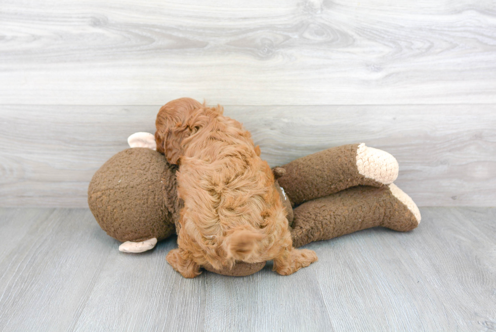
Operator: width of the stuffed monkey toy at pixel [298, 183] in metres?
Robot: 0.177 m
Operator: width of the puppy at pixel [223, 193] in metres?
Robot: 0.141 m
Operator: Say the depth of the stuffed monkey toy at pixel [298, 183]. Give it in metres.
Robot: 0.708 m
Operator: Compute the norm of the vector from the stuffed monkey toy at pixel [298, 183] to the puppy at pixel [223, 193]. Give it in metres.
Robot: 0.217 m
Operator: I'm curious how long the stuffed monkey toy at pixel [298, 183] is. Give it in metres.
Robot: 0.547 m
Operator: What would a ruler say the puppy at pixel [223, 193] is, lengthwise in metres?
Robot: 0.284 m
